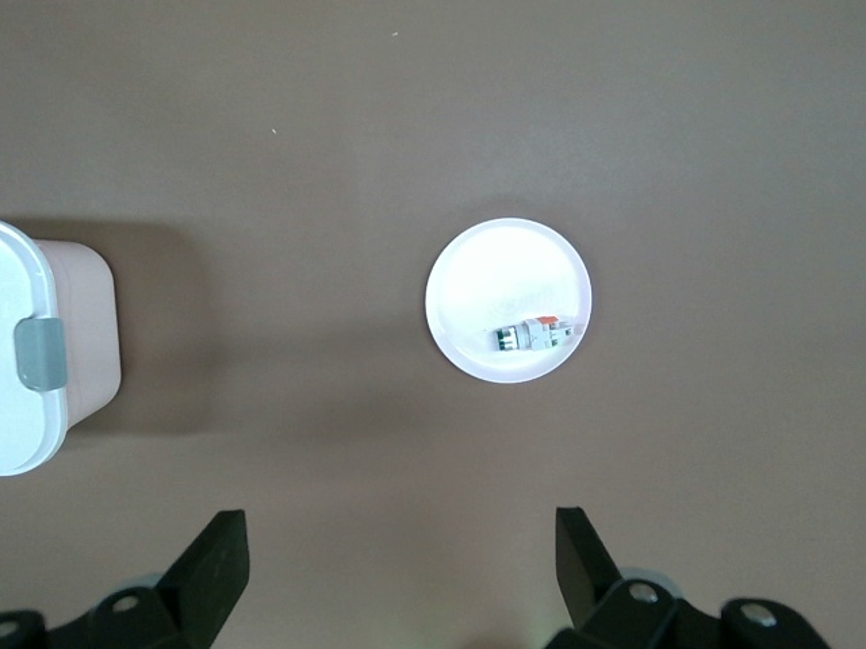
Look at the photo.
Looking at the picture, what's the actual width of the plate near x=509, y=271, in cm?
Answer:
I'd put it at 18.6 cm.
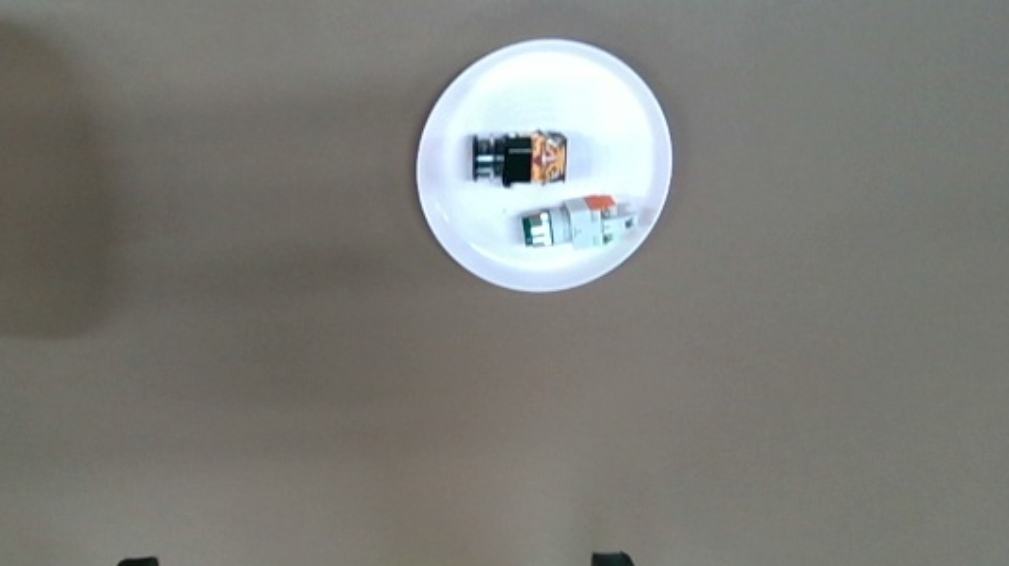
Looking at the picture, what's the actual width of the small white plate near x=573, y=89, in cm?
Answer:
I'd put it at 18.5 cm.
